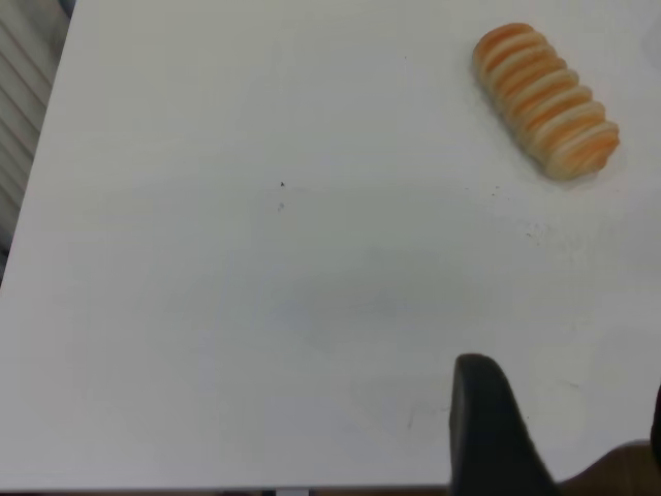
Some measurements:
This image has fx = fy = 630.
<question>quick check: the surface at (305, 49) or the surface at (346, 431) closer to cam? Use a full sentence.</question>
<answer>Between the surface at (305, 49) and the surface at (346, 431), the one that comes first in depth is the surface at (346, 431).</answer>
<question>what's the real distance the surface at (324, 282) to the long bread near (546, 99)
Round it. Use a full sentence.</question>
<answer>Going straight from the surface at (324, 282) to the long bread near (546, 99) covers 0.23 meters.</answer>
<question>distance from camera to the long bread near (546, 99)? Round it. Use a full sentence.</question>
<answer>The distance between the lens and the long bread near (546, 99) is 0.51 meters.</answer>
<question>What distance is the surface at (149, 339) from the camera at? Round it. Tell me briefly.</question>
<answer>The surface at (149, 339) is at a depth of 0.48 meters.</answer>
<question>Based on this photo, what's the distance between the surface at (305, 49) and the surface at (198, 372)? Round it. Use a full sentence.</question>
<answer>The straight-line distance between the surface at (305, 49) and the surface at (198, 372) is 0.31 meters.</answer>
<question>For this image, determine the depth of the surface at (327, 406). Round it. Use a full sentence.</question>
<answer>The surface at (327, 406) appears at a camera distance of 0.45 meters.</answer>
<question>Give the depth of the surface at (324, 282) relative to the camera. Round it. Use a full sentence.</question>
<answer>Seen from the camera, the surface at (324, 282) lies at a depth of 0.49 meters.</answer>
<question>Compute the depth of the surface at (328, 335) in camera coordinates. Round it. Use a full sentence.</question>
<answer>In this image, the depth of the surface at (328, 335) is roughly 0.47 meters.</answer>
